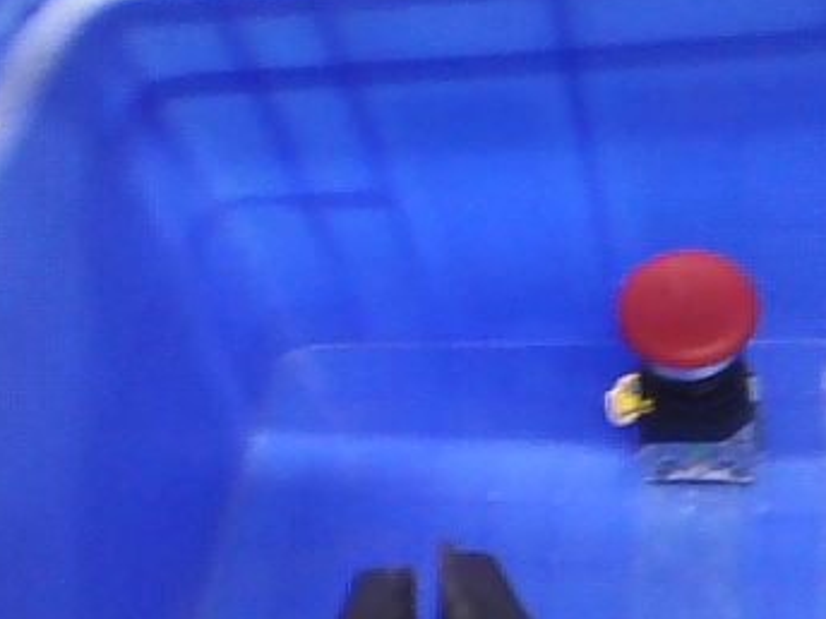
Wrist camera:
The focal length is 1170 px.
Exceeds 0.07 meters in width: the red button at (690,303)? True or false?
false
